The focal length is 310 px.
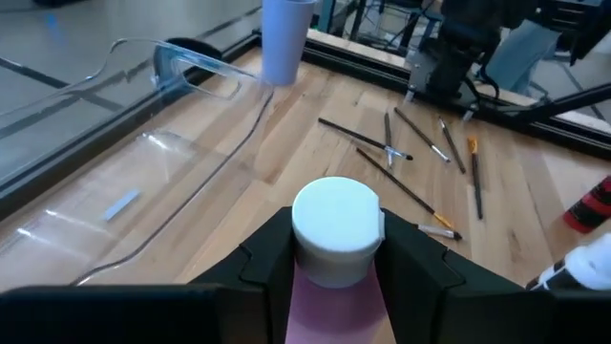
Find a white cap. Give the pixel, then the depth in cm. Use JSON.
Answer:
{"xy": [335, 229], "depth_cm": 8.2}

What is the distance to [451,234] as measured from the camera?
33.4 cm

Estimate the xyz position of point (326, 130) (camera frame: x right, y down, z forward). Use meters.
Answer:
(0.026, -0.063, 0.441)

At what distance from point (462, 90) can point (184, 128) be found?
48.5 centimetres

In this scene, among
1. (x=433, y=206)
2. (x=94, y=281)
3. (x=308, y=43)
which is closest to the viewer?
(x=94, y=281)

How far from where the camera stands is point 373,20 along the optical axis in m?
2.692

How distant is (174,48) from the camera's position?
31.6 centimetres

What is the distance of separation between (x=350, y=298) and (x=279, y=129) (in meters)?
0.349

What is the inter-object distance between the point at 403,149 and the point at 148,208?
331 millimetres

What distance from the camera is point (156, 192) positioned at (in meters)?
0.308

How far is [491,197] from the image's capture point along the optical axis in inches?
15.66

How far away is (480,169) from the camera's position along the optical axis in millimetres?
439

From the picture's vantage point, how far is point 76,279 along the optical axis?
23.4cm

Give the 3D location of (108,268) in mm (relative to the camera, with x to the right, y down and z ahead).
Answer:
(-160, 75, 245)

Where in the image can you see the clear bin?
(143, 172)

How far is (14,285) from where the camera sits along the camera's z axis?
22.4 cm

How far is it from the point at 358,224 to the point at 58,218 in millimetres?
299

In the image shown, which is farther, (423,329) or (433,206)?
(433,206)

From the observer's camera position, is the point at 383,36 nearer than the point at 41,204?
No
